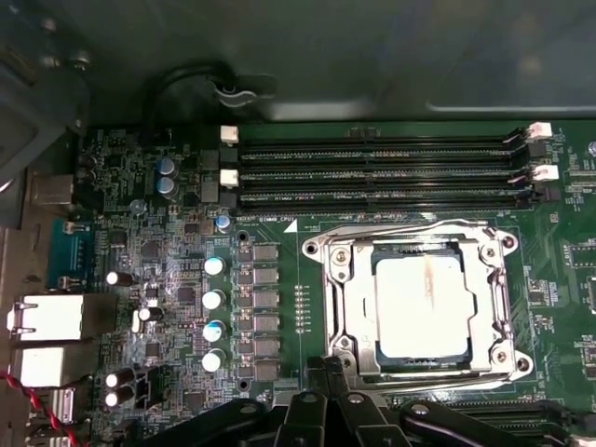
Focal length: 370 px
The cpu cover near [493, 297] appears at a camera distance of 165 millimetres.
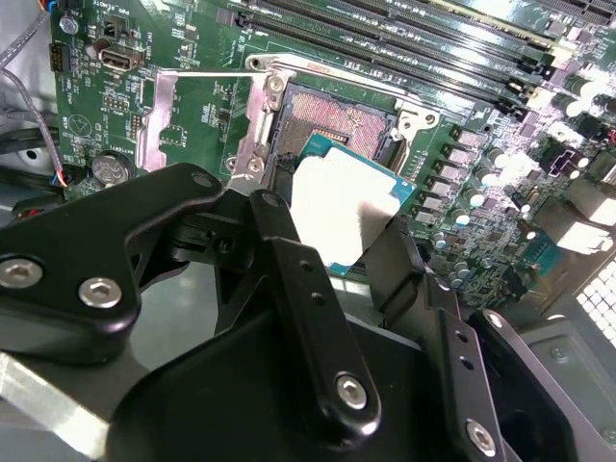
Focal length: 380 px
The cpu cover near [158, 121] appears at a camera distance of 148 millimetres.
